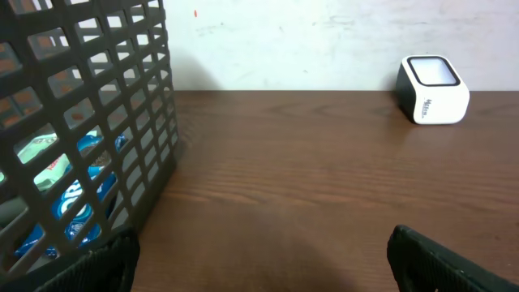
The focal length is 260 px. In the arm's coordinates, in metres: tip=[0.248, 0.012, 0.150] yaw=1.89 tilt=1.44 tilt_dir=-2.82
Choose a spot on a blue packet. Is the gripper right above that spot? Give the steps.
Blue packet: pixel (76, 223)
Spot straight below the gripper: below the picture
Offset right in the picture ≈ -0.139 m
Offset up in the picture ≈ 0.067 m
Picture right, in the arm's axes = (cos(yaw), sin(yaw)) = (cos(1.89), sin(1.89)) = (-0.314, 0.949)
Picture up, in the arm's axes = (-sin(yaw), cos(yaw)) = (-0.949, -0.314)
Move = offset right * picture right + offset up * picture up = -0.139 * (-0.314, 0.949) + 0.067 * (-0.949, -0.314) = (-0.020, -0.153) m
Goal = tip + move = (0.248, 0.012) + (-0.020, -0.153) = (0.228, -0.141) m
Length of the move = sqrt((-0.020)^2 + (-0.153)^2) = 0.154 m
Lined up (within 0.02 m)? 0.154 >= 0.02, so no
